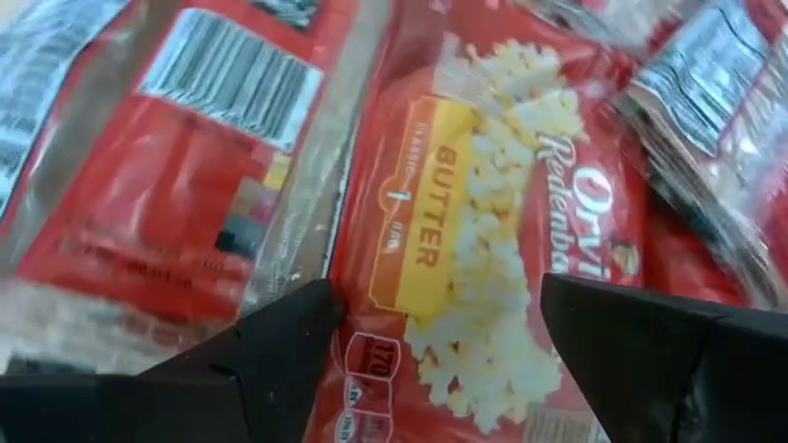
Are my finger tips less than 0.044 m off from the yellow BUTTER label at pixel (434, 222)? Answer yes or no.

Yes.

